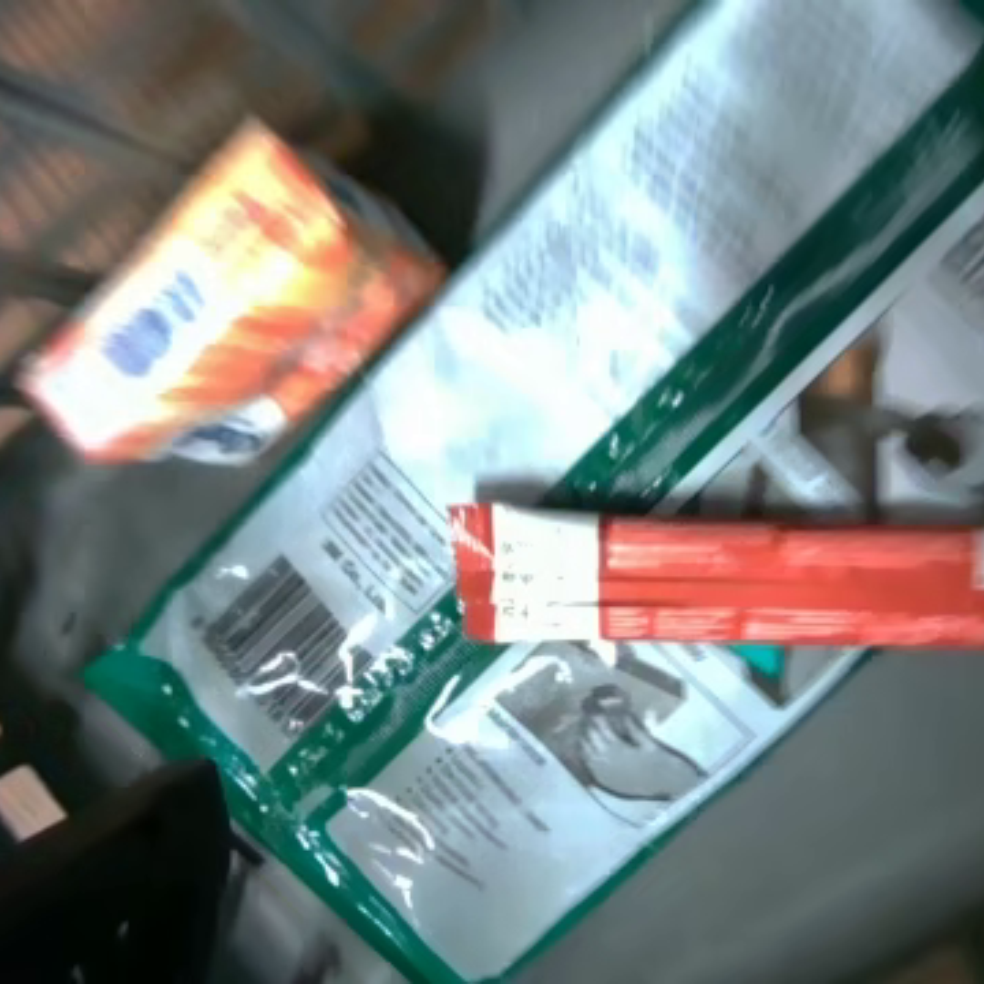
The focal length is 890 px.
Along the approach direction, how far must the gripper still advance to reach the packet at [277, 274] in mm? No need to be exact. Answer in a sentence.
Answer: Along the gripper's pointing direction, the packet at [277, 274] lies ahead of the fingertips by 99 millimetres.
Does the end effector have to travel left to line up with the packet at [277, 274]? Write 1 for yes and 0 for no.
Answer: 1
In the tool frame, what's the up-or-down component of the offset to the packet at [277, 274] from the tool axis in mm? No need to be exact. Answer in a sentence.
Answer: To bring the jaws onto the packet at [277, 274] vertically in the wrist view, the gripper should travel 35 millimetres up.
